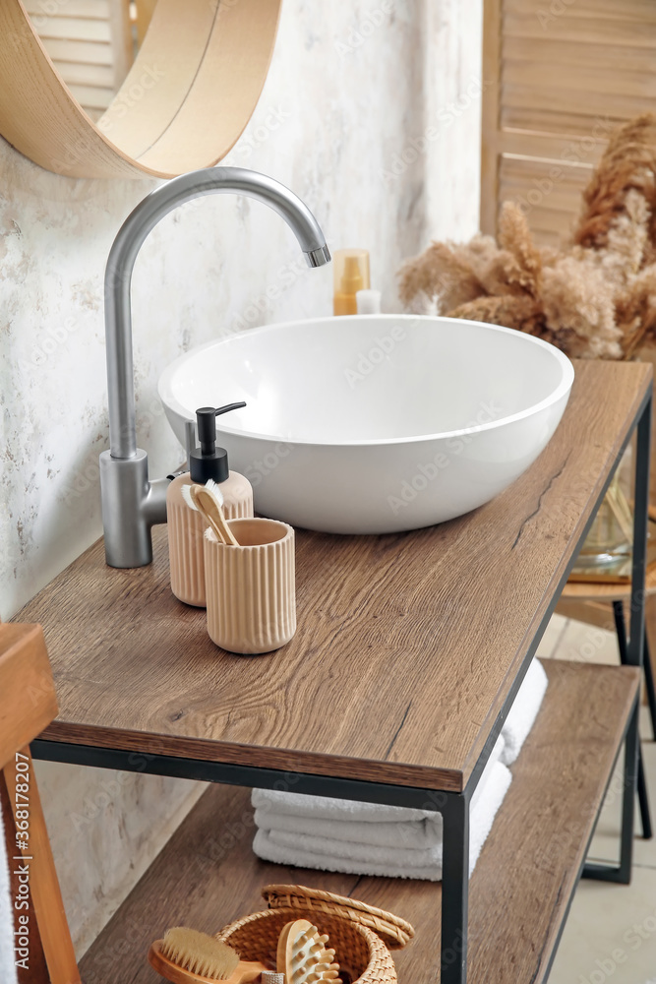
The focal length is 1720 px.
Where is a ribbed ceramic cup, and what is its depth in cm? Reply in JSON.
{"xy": [251, 586], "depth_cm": 142.9}
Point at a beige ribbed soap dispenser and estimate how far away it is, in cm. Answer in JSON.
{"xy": [194, 521], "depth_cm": 150.1}
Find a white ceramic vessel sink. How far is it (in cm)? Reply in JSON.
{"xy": [375, 415], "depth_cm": 193.1}
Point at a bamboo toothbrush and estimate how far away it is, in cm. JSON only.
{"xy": [210, 509], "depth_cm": 144.1}
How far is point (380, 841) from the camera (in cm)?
178.1
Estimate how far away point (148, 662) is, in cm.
145.6
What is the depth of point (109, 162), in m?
1.596
